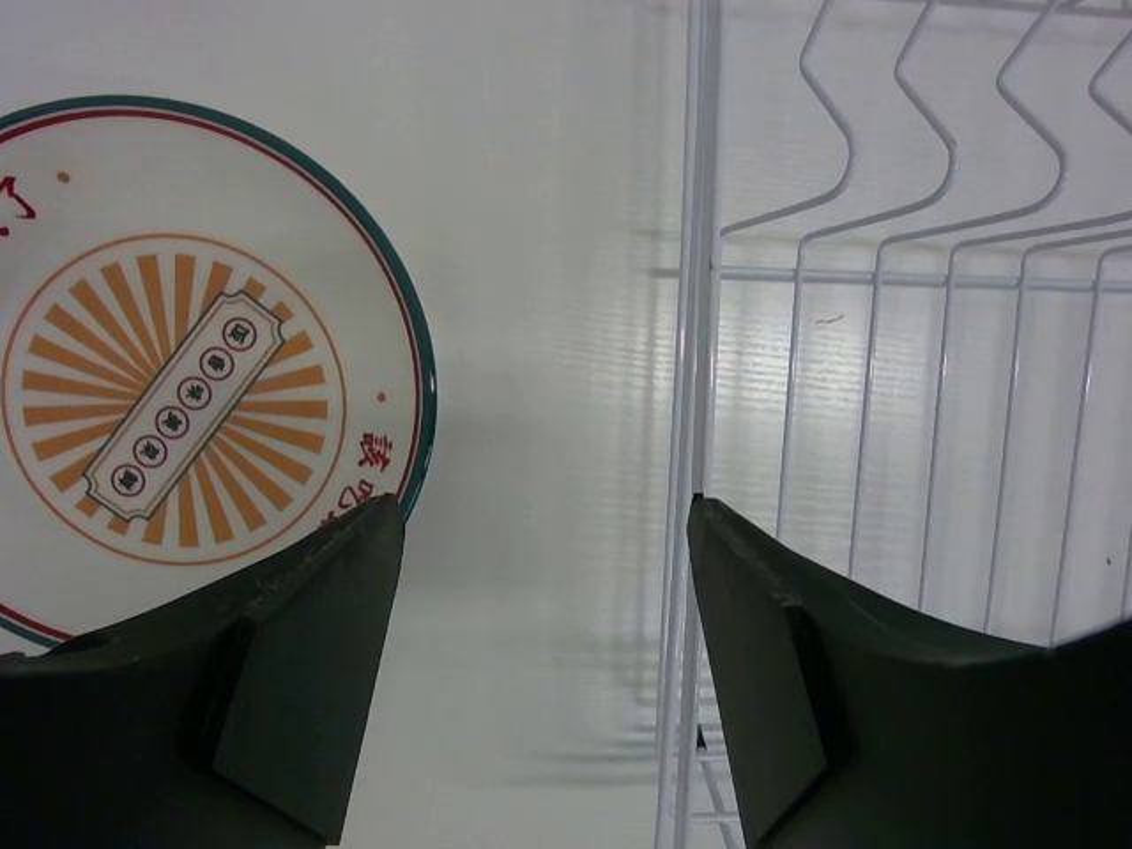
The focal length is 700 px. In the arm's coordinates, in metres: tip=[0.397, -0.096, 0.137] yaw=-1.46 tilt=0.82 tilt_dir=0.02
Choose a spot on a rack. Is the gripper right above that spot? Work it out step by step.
Rack: pixel (902, 393)
Going straight down, the gripper lands at: (522, 454)
Error right in the image: about 0.158 m
Error up in the image: about 0.023 m
Image right, in the arm's axes = (cos(yaw), sin(yaw)) = (cos(-1.46), sin(-1.46)) = (0.111, -0.994)
Image up, in the arm's axes = (-sin(yaw), cos(yaw)) = (0.994, 0.111)
Move = error right * image right + error up * image up = 0.158 * (0.111, -0.994) + 0.023 * (0.994, 0.111) = (0.040, -0.154) m
Goal = tip + move = (0.397, -0.096) + (0.040, -0.154) = (0.437, -0.250) m
Distance to move = sqrt(0.040^2 + (-0.154)^2) = 0.159 m
Lined up (within 0.02 m)? 0.159 >= 0.02, so no
